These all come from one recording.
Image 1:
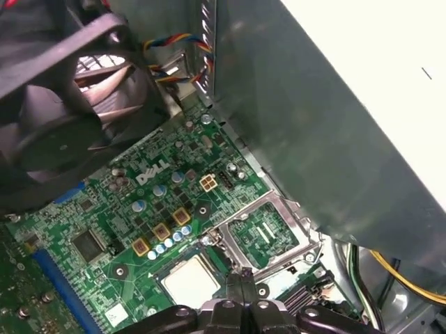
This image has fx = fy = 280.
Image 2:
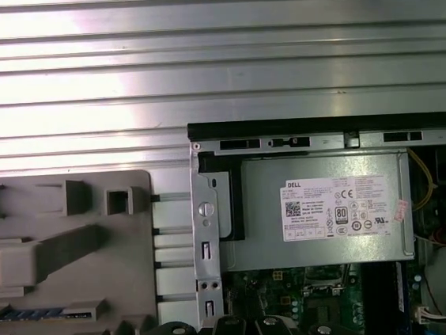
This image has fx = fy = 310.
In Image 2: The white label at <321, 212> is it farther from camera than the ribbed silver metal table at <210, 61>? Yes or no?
no
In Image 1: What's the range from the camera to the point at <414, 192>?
7.8 cm
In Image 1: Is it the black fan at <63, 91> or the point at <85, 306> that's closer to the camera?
the black fan at <63, 91>
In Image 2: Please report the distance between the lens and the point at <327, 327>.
10.4 cm
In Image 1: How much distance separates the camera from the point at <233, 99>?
17.4 cm
